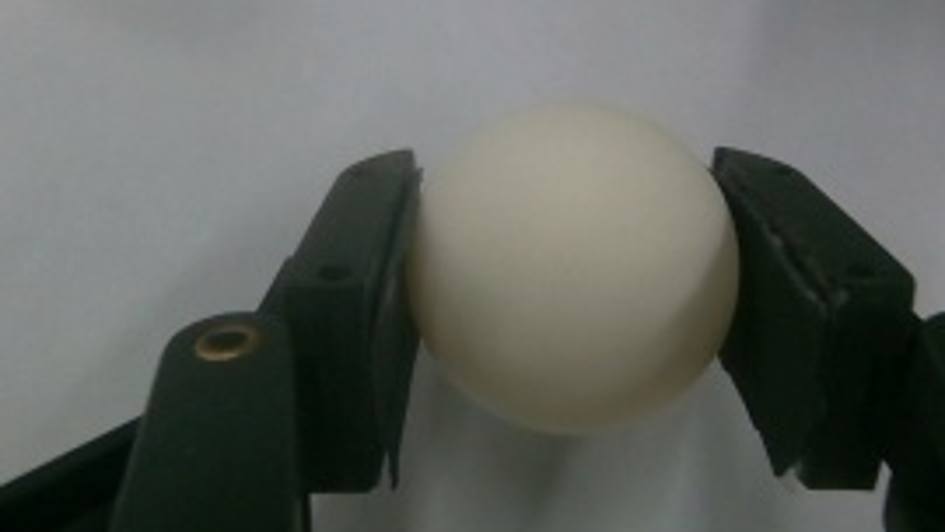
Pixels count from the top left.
Q1. Jaw opening for the white ball @ (575, 243)? Roughly is fine. Spell it out.
A1. Three centimetres

